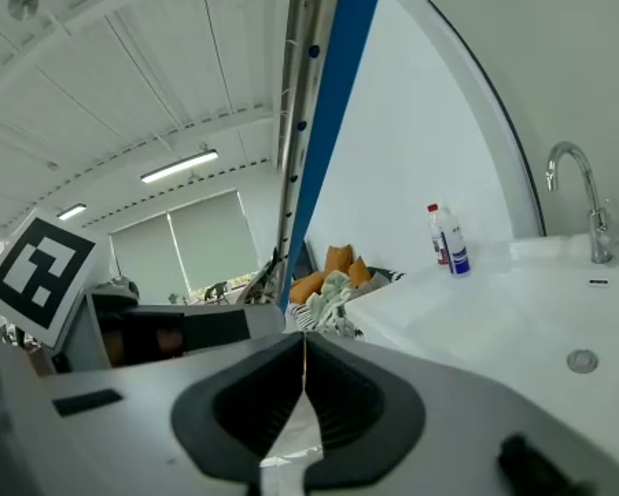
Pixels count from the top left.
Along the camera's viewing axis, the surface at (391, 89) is 28.7 inches out.
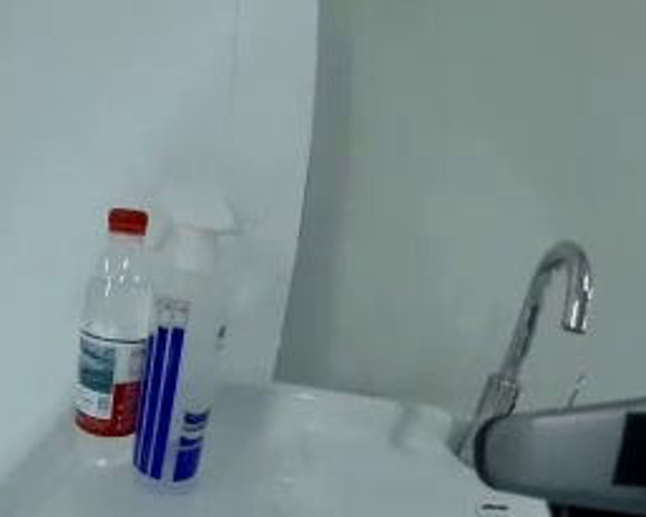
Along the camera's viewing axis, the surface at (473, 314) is 29.0 inches out.
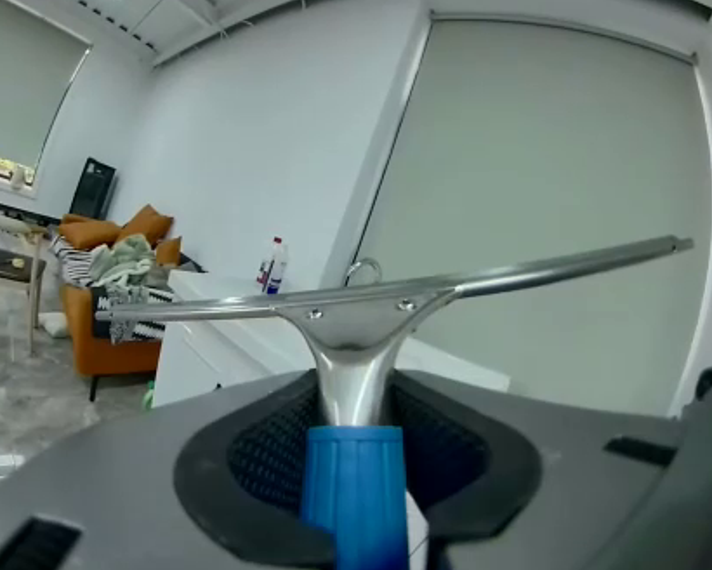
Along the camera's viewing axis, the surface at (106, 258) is 47.3 inches out.
